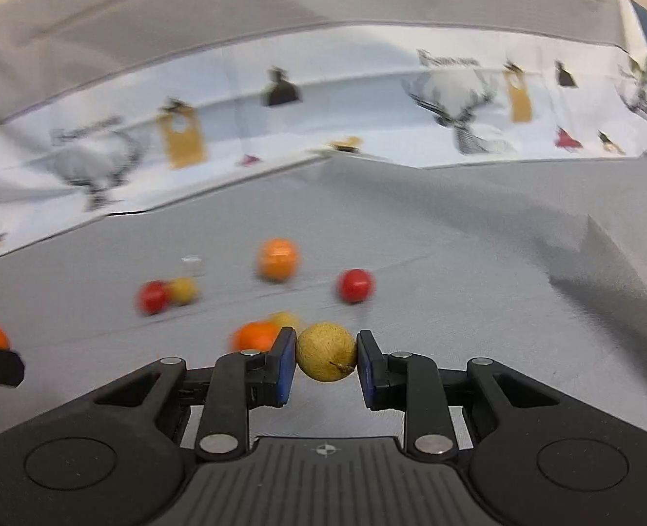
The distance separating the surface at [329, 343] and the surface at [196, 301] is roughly 0.23m.
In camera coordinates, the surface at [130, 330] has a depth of 0.30m.
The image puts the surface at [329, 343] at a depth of 0.13m.
